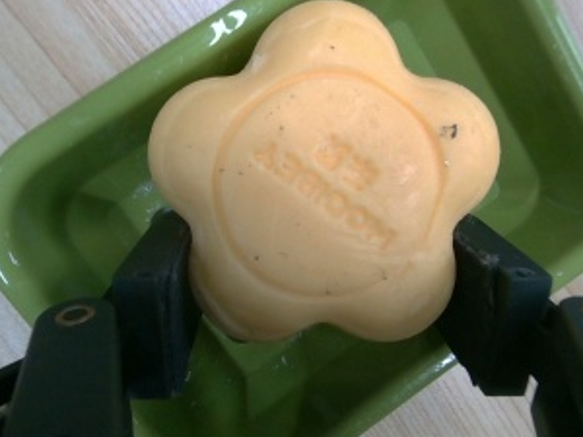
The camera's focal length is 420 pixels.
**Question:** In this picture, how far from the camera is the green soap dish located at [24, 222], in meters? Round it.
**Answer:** Around 0.08 m.

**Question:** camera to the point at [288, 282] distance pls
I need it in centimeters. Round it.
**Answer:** Around 7 cm.

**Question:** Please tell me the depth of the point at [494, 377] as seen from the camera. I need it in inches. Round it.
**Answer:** Around 3 in.

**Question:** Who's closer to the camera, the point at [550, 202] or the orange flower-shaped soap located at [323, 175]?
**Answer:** The orange flower-shaped soap located at [323, 175].

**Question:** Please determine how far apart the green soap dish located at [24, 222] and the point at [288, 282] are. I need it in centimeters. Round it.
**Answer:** Around 5 cm.

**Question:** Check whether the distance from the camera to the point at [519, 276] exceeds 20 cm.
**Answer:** No.

